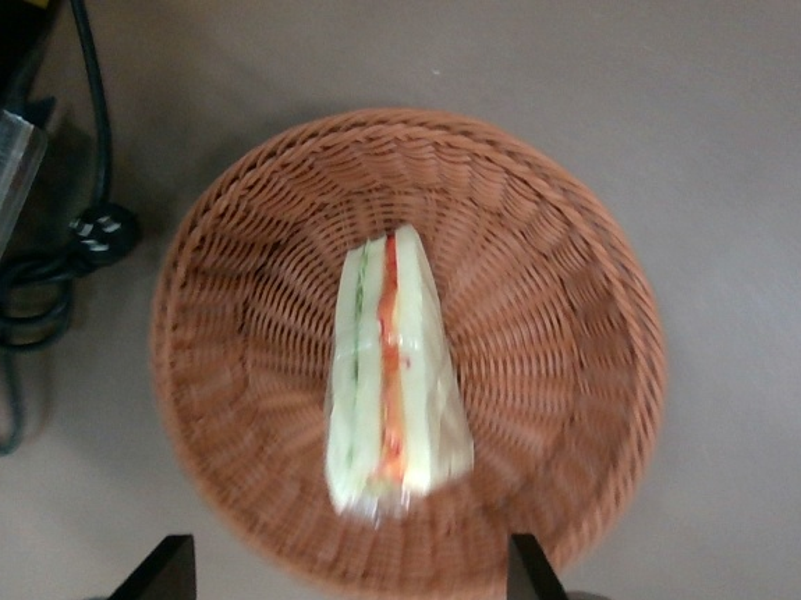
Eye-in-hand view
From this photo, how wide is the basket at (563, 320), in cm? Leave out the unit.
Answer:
28.6
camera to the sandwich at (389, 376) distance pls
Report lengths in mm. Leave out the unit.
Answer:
282
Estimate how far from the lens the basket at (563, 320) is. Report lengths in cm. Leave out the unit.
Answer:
31.9
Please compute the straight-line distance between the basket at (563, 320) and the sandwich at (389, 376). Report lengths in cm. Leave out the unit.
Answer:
11.1
